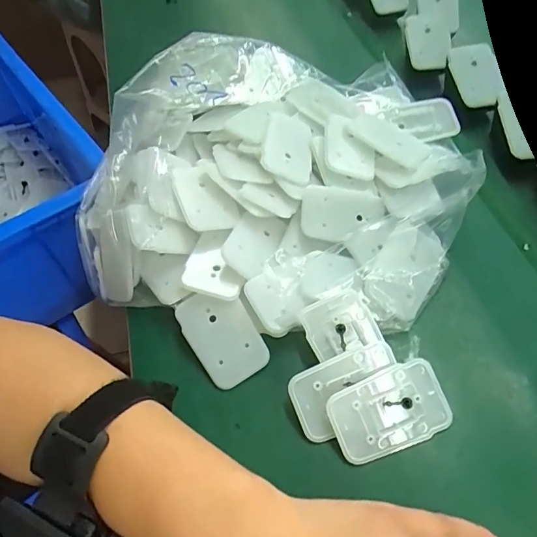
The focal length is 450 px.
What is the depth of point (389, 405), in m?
0.267
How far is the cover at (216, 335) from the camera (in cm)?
31.0
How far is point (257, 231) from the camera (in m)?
0.318
